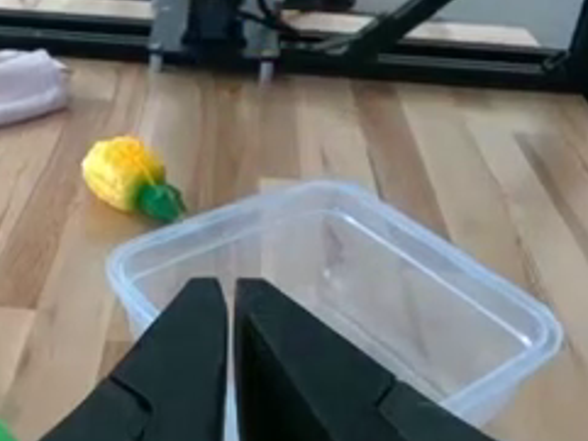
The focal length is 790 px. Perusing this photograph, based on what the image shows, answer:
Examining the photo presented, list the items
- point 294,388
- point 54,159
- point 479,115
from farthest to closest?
1. point 479,115
2. point 54,159
3. point 294,388

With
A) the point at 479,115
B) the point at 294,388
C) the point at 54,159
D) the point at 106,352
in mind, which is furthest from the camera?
the point at 479,115

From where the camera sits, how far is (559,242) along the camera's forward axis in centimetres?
58.7

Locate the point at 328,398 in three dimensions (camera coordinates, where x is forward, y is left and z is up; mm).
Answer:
(73, -3, -16)

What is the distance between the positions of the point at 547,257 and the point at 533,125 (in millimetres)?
210

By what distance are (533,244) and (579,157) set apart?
0.155 metres

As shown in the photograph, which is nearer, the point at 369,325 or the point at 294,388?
the point at 294,388

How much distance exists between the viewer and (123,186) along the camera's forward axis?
0.534m

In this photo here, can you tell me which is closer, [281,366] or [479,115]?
[281,366]

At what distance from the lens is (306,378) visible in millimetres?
77

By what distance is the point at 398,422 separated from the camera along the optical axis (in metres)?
0.069

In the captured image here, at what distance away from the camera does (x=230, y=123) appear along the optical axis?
680 mm

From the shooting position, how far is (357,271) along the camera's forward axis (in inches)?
19.33

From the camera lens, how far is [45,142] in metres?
0.618

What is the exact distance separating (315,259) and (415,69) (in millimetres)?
348

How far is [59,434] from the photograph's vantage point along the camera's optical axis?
0.207 feet

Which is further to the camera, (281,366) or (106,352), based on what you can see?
(106,352)

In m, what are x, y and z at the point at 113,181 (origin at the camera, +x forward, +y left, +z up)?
(0.536, 0.126, 0.027)

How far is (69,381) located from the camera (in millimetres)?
414

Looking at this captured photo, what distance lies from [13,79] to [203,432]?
0.647 meters

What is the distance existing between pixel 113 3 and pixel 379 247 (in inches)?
21.05

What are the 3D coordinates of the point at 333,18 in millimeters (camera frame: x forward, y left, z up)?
(842, -38, 214)
